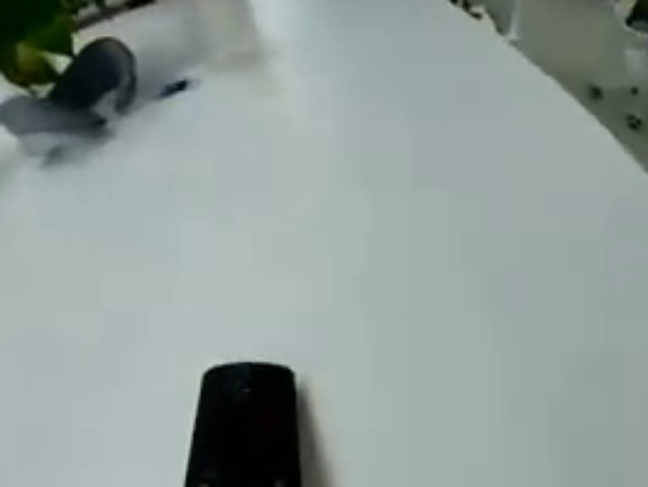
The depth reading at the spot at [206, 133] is 0.440 m.
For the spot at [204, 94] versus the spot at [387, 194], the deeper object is the spot at [204, 94].
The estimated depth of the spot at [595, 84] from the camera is 2.163 m.
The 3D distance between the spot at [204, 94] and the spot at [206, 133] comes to 0.109 m.
